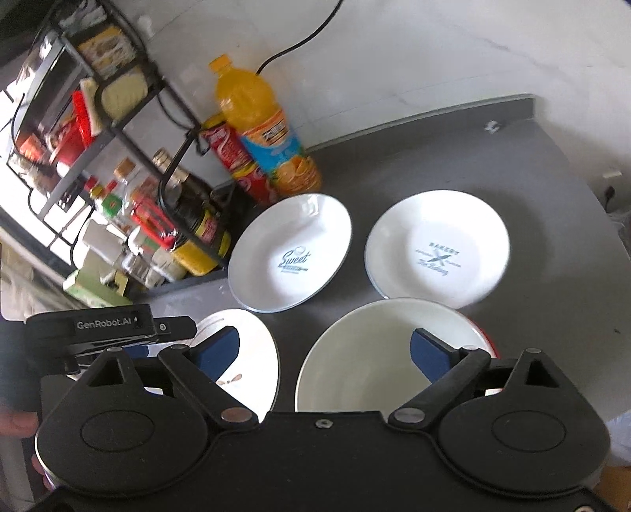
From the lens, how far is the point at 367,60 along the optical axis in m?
0.36

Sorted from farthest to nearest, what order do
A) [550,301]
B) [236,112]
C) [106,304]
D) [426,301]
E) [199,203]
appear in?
[106,304], [199,203], [236,112], [550,301], [426,301]

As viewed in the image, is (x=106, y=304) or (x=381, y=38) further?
(x=106, y=304)

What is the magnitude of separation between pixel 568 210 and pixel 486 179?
0.13 metres

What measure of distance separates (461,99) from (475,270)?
0.30m

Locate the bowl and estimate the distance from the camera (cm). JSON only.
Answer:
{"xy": [379, 354], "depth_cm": 23.8}

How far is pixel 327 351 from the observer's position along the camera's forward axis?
0.22 meters

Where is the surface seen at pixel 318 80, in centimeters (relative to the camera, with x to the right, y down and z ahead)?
(-1.0, -27.8, 39.4)

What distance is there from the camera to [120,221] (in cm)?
44.3

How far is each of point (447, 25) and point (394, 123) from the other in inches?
7.77

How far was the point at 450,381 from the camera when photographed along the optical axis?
0.223ft

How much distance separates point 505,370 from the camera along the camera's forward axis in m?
0.07

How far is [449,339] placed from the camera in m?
0.20

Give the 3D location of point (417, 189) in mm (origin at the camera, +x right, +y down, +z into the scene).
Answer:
(136, -102, 409)

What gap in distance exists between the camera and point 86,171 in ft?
1.65

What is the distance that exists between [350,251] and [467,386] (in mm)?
335

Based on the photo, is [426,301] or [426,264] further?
[426,264]

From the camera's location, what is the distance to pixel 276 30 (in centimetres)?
32.1
